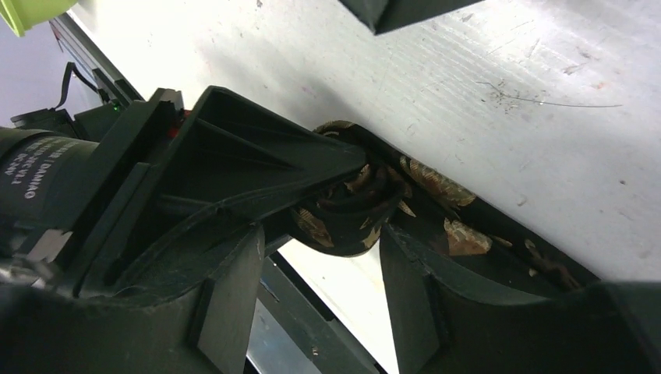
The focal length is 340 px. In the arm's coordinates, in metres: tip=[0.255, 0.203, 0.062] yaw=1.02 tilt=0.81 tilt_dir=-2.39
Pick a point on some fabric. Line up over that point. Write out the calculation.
Fabric: pixel (397, 192)
Going straight down, the gripper lands at: (390, 178)
Error right in the image ≈ 0.012 m
Error up in the image ≈ 0.003 m
Image right, in the arm's axes = (cos(yaw), sin(yaw)) = (cos(1.02), sin(1.02)) = (0.523, 0.852)
Image up, in the arm's axes = (-sin(yaw), cos(yaw)) = (-0.852, 0.523)
Move = error right × image right + error up × image up = 0.012 × (0.523, 0.852) + 0.003 × (-0.852, 0.523) = (0.004, 0.012) m
New position = tip + move = (0.255, 0.203) + (0.004, 0.012) = (0.259, 0.215) m
Distance to move = √(0.004² + 0.012²) = 0.013 m
Already lined up (within 0.02 m)? 0.013 < 0.02, so yes
